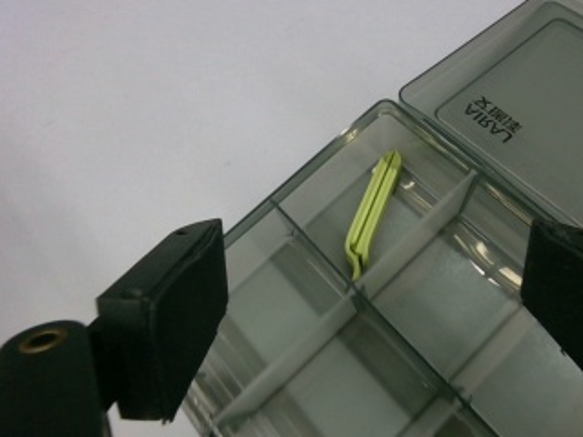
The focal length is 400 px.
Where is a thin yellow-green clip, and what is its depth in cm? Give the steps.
Pixel: (370, 213)
Edges: (351, 265), (392, 152)
Size in pixels = √((392 - 351)² + (265 - 152)²) = 120 px
Actual size ≈ 5.7 cm
Distance = focal length × actual size / size in pixels = 400 × 5.7 / 120 = 19.0 cm
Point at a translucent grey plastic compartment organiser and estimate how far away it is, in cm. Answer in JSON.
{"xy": [409, 352], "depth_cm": 16.1}
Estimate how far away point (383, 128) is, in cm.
17.6
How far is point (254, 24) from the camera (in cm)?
24.6
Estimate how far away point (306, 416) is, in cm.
16.0
